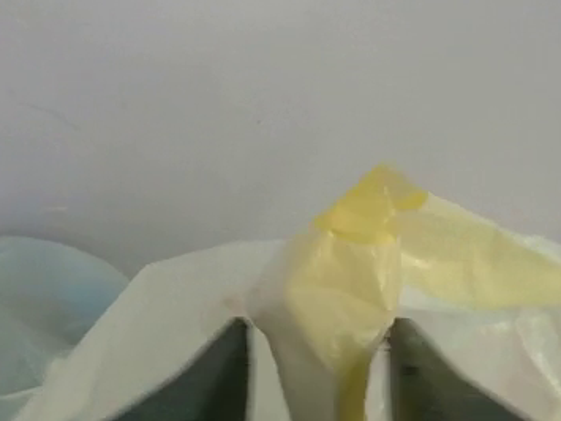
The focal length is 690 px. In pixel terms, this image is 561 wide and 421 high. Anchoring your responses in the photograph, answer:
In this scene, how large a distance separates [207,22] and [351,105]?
120 mm

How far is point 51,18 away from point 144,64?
51 millimetres

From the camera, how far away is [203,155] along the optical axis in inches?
16.34

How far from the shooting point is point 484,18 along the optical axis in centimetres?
37.1

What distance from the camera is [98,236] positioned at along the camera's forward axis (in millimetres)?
463

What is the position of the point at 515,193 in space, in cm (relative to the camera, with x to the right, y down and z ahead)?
(21.1, -1.5, 60.1)

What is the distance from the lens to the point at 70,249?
45.9 cm

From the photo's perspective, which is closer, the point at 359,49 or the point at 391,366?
the point at 391,366

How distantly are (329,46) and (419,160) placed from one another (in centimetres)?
16.2

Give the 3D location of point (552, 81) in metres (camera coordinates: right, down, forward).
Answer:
(0.181, -0.086, 0.449)

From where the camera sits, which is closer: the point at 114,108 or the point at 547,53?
the point at 114,108

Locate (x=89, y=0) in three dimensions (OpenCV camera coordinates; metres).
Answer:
(-0.078, -0.086, 0.291)

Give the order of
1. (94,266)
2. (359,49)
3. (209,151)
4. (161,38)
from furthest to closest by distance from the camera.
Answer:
(94,266) > (209,151) > (359,49) > (161,38)

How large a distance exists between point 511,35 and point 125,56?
0.713 ft

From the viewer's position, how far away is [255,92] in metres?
0.375

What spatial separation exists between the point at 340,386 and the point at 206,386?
0.035 metres

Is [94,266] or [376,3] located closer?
[376,3]

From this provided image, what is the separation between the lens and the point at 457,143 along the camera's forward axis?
487 mm

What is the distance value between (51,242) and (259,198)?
5.51 inches

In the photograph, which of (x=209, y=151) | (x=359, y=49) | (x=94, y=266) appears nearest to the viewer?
(x=359, y=49)

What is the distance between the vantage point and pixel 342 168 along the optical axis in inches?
18.72

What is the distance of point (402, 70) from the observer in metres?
0.394

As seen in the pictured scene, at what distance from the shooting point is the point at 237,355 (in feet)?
0.413
